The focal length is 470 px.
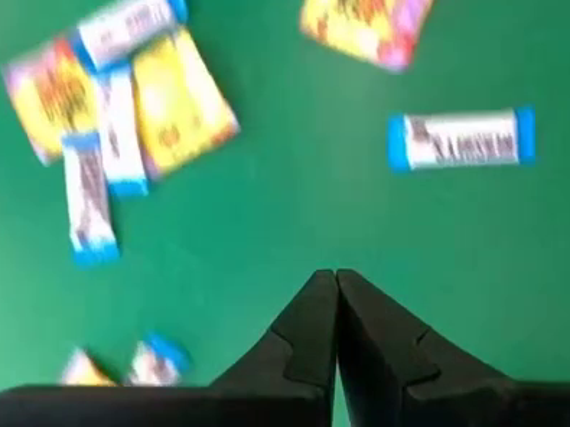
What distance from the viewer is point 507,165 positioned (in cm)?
30.9

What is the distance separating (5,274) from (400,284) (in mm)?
295

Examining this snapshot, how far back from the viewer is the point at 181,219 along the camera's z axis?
1.119 feet

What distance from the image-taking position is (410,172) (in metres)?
0.318

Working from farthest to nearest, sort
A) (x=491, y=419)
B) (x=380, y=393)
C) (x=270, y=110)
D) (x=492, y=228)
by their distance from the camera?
(x=270, y=110) → (x=492, y=228) → (x=380, y=393) → (x=491, y=419)

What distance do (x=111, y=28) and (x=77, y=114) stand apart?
7.0 centimetres

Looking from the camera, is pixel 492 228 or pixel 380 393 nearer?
pixel 380 393

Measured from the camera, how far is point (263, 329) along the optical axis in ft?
1.070

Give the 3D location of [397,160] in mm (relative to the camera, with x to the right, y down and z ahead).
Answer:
(77, -36, 319)

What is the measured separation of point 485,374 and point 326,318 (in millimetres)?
27

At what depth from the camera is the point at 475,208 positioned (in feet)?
1.018

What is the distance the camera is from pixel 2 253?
36.2 cm

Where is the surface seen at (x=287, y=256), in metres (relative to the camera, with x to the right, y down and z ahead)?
(0.002, 0.030, 0.327)

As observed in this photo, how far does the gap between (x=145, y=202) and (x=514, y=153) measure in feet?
0.858

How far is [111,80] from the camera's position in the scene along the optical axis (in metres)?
0.345

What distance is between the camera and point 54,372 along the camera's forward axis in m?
0.348

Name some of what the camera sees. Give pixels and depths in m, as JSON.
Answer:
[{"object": "lone bar", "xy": [463, 142], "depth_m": 0.313}]

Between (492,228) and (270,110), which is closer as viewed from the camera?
(492,228)
